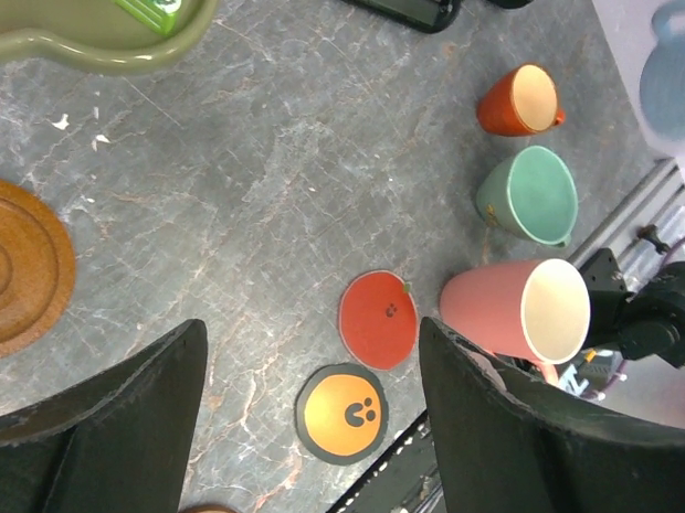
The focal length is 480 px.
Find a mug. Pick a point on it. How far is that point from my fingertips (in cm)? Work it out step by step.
Where the fingertips would meet: pixel (310, 326), depth ≈ 14.9 cm
Mug: pixel (518, 107), depth ≈ 42.8 cm
Forward = object depth - fingertip depth = 42.8 - 14.9 = 27.9 cm
Right of the fingertips ≈ 18.4 cm
Down from the fingertips ≈ -16.2 cm
Total distance = √(forward² + right² + down²) = √(27.9² + 18.4² + (-16.2)²) = 37.1 cm
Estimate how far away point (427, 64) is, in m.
0.449
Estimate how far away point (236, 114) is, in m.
0.361
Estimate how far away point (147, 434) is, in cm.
9.5
